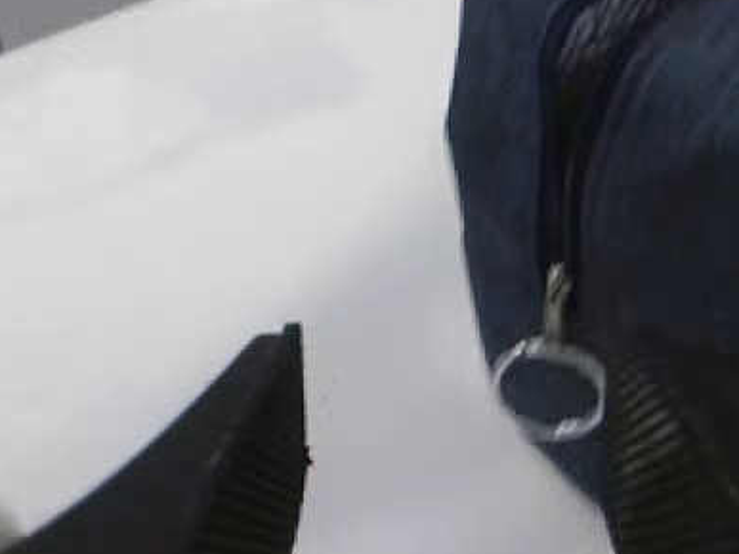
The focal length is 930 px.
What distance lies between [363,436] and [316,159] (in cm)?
20.4

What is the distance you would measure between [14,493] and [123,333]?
0.08m

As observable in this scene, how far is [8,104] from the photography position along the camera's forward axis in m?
0.65

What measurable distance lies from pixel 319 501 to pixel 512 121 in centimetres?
16.7

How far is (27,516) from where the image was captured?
341mm

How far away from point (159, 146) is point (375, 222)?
0.17 meters

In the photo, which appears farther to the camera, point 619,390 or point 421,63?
point 421,63

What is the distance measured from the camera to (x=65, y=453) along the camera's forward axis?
364 mm

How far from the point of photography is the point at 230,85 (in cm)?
60.0

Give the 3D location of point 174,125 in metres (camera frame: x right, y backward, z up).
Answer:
(-0.116, -0.571, 0.091)

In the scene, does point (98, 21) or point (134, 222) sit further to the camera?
point (98, 21)

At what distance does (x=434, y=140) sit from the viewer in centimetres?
48.9

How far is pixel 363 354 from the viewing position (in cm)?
36.9

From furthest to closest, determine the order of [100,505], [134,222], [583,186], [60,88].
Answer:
[60,88], [134,222], [583,186], [100,505]

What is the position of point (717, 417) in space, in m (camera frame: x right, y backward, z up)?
(0.034, -0.092, -0.014)

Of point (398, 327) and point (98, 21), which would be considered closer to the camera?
point (398, 327)

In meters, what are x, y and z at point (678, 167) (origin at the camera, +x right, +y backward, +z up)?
(0.057, -0.167, 0.020)

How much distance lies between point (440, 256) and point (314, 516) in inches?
5.31

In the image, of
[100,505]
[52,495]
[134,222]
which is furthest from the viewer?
[134,222]

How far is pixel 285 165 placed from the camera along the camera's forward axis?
50.3cm

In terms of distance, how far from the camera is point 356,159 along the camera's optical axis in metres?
0.49

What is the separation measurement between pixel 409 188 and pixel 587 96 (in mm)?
278

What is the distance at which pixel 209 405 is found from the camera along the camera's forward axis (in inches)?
3.90
